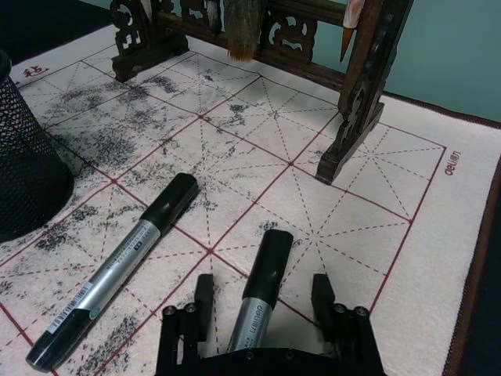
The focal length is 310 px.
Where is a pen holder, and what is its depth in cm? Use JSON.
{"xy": [35, 178], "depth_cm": 19.9}
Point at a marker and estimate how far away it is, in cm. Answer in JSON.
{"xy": [66, 329], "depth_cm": 15.6}
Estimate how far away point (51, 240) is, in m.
0.205
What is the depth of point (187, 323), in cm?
13.5
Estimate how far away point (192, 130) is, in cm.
28.0
